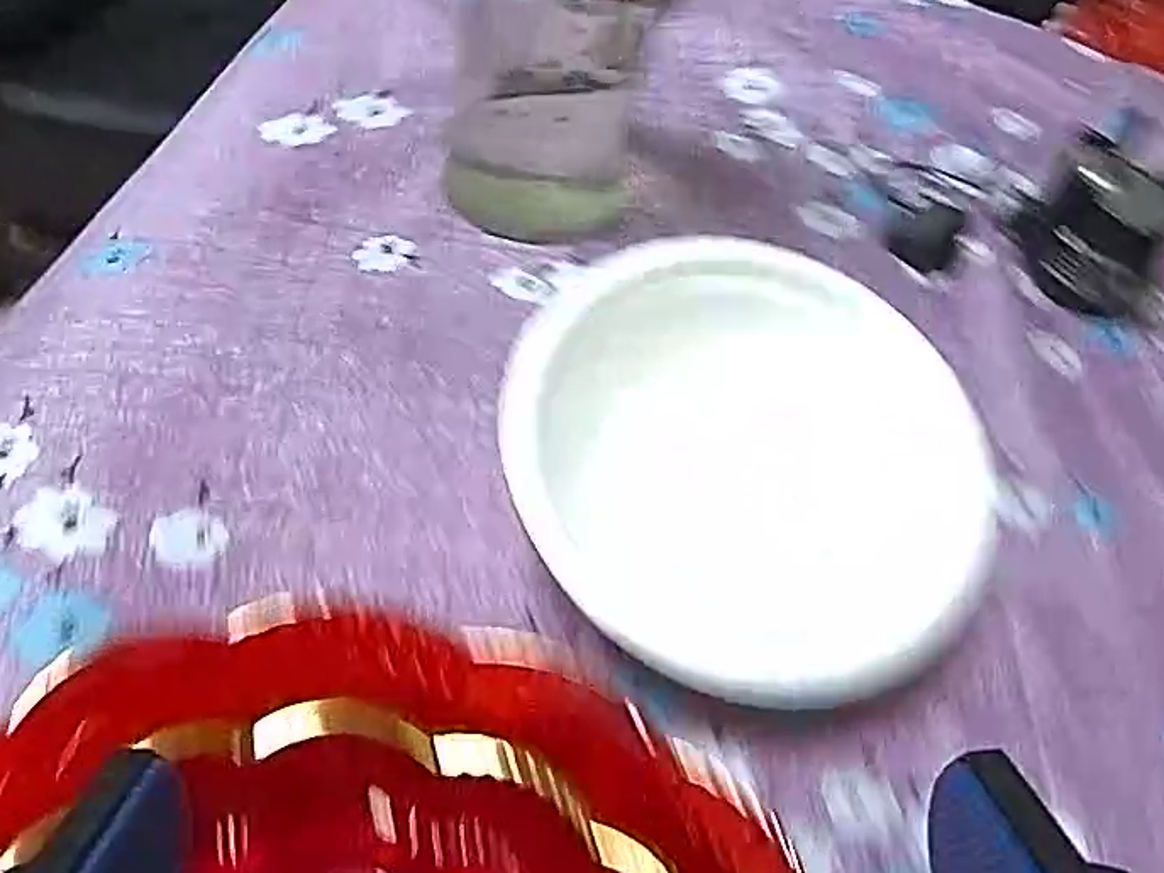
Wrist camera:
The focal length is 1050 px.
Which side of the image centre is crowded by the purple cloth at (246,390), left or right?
left

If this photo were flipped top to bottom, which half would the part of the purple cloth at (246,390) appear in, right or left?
left

